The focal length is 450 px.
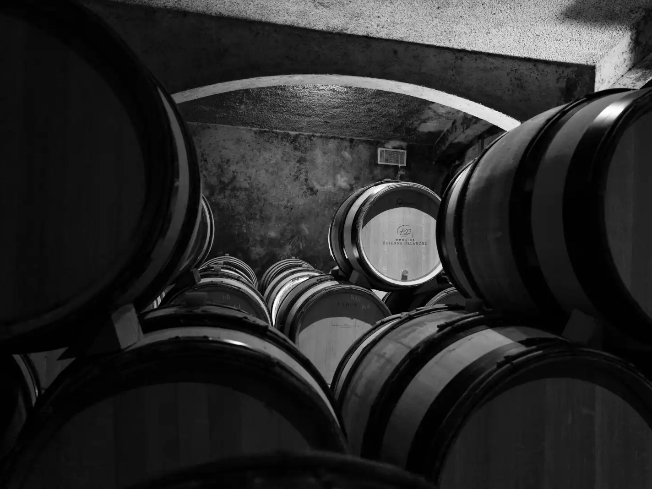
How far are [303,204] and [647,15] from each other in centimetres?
673

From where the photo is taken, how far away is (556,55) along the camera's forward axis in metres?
4.55

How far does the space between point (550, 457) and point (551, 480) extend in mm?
56

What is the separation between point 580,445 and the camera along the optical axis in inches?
44.8

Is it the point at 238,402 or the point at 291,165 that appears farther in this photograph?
the point at 291,165

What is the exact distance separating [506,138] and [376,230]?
239cm

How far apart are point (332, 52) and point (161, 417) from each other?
409 cm

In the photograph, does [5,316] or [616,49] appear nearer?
[5,316]

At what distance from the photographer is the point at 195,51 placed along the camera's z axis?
13.5 feet

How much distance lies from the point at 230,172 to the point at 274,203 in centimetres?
109

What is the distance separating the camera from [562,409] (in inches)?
44.3

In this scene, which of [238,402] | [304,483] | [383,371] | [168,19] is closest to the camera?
[304,483]

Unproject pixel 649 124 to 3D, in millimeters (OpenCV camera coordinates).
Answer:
(853, -316, 1168)

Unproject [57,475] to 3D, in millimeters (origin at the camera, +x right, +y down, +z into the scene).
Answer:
(-532, 457, 919)

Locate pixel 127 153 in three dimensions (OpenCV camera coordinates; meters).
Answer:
(-0.42, -0.19, 0.99)

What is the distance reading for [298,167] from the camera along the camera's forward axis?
9658 mm

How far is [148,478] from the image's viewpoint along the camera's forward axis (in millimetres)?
530

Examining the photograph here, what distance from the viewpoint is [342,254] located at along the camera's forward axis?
4157 millimetres

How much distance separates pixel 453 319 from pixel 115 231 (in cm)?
96

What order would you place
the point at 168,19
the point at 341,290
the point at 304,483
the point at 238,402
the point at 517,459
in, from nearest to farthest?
the point at 304,483
the point at 238,402
the point at 517,459
the point at 341,290
the point at 168,19

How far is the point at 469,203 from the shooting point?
151 centimetres

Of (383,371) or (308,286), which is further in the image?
(308,286)

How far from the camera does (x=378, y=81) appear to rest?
14.7ft
